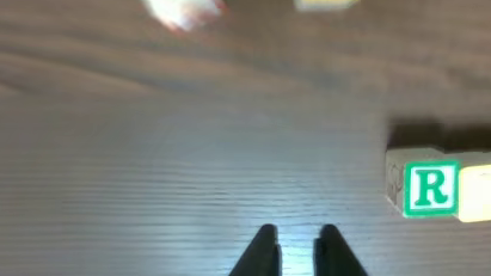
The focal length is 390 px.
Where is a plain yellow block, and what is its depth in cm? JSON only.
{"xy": [486, 181], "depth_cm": 20.4}
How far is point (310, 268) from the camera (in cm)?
23.2
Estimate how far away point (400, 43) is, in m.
0.221
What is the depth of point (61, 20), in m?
0.203
